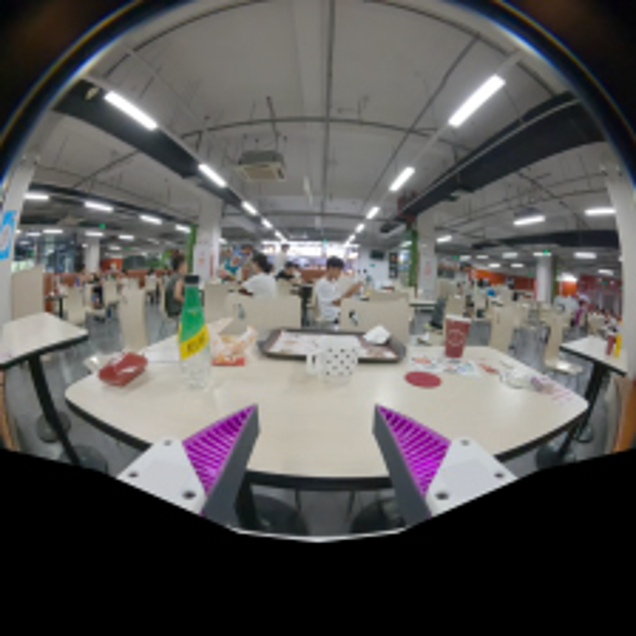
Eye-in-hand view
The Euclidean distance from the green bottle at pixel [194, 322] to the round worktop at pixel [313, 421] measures 0.27 metres.
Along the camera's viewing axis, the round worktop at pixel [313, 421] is 0.36 metres out.
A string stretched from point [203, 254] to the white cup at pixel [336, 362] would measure 7.51 metres.
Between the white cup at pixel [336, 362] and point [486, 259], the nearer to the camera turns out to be the white cup at pixel [336, 362].
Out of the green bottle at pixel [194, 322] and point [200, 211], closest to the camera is the green bottle at pixel [194, 322].
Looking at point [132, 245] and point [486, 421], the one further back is point [132, 245].
